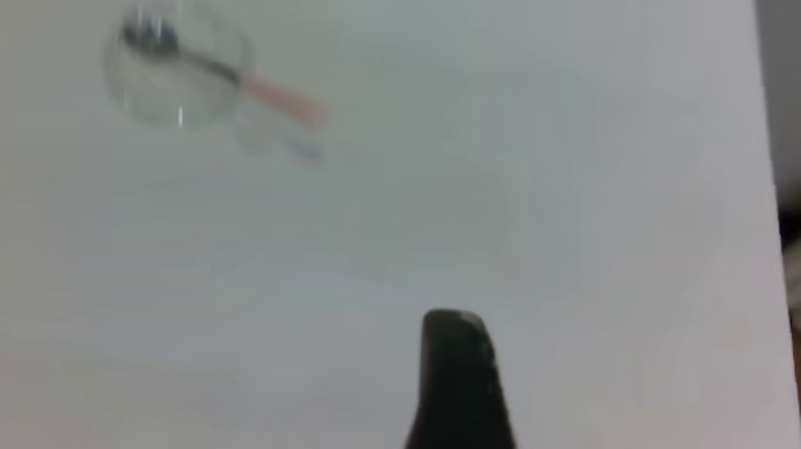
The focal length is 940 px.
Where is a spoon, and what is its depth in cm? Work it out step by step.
Pixel: (145, 33)
Edge pixels: (127, 23), (318, 127)
Span in the image = √((318 - 127)² + (127 - 23)²) = 217 px
Actual span ≈ 13.5 cm
Distance from the camera = focal length × actual span / span in the image = 940 × 13.5 / 217 = 58.5 cm
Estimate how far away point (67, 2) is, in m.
0.582
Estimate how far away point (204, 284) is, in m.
0.508
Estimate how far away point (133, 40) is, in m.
0.571
